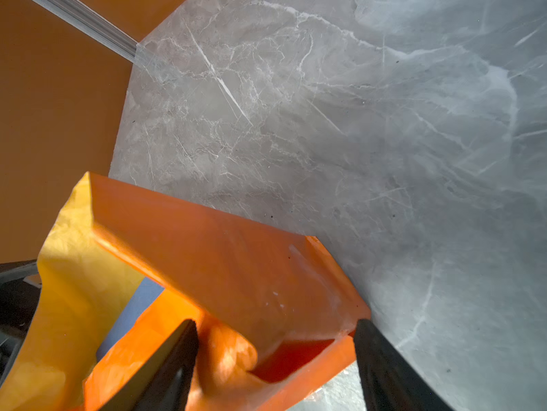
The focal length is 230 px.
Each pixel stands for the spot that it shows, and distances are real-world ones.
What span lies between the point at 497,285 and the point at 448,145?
0.303 feet

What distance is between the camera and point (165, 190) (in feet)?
1.329

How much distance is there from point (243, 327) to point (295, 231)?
0.501ft

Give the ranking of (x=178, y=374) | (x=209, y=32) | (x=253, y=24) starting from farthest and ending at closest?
(x=209, y=32) → (x=253, y=24) → (x=178, y=374)

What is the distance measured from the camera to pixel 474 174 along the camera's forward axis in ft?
0.513

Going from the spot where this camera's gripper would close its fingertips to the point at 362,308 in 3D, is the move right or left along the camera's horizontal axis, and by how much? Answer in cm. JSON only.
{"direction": "right", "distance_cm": 6.6}

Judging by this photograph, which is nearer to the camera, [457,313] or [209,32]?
[457,313]

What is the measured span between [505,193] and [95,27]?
2.909 feet

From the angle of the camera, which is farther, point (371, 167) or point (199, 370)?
point (371, 167)

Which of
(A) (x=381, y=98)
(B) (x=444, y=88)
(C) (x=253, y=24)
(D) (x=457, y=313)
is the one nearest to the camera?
(D) (x=457, y=313)

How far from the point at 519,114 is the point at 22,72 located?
2.732ft

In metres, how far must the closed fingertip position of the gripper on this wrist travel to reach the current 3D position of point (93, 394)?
0.112

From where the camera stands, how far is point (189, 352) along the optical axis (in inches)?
3.39

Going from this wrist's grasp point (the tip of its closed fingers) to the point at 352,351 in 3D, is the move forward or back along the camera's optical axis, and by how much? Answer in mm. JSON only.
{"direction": "forward", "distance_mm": 69}

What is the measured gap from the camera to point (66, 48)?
0.566 m

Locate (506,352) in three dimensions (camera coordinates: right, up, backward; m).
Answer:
(0.137, -0.080, -0.135)

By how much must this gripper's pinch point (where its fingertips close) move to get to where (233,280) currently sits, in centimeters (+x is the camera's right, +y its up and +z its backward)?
(-1.8, 1.9, -0.2)

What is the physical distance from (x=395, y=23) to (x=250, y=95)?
0.590ft

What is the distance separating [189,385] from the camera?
88mm

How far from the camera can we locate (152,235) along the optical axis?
8.7cm

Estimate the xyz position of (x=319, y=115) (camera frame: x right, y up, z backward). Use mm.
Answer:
(49, 88, -240)

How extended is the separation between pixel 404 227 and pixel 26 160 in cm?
74.3

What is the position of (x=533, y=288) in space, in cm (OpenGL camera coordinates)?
(15.1, -4.5, -13.2)

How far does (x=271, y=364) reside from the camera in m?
0.091

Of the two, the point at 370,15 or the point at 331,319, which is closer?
the point at 331,319

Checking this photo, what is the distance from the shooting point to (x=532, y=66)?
147 mm

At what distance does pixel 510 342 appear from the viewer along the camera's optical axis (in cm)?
13.4
